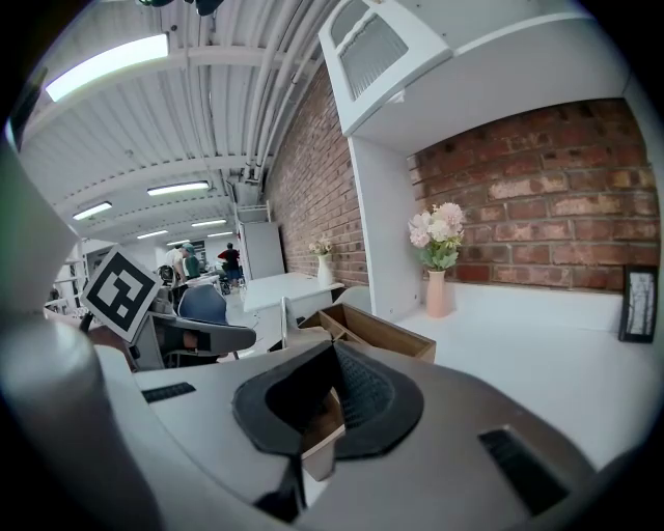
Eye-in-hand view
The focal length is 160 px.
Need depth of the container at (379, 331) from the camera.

The container at (379, 331) sits about 21.8 cm away.

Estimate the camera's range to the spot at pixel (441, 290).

It's about 37.0 cm away.

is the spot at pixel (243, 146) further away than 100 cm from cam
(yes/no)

Yes

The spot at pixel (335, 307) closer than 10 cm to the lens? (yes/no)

No

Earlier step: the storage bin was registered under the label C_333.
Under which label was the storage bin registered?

The storage bin was registered under the label C_333.

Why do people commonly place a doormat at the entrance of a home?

A doormat allows people to wipe dirt and moisture from their shoes before they enter.

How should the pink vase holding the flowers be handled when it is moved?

It should be gripped gently around its body and kept upright so that the flowers do not fall out.

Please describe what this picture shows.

The picture shows a wide-angle view from a gripper of a white shelf unit with a vase of flowers and a dark-framed item in front of a brick wall, with a wooden box nearby and people in a large workspace in the background.

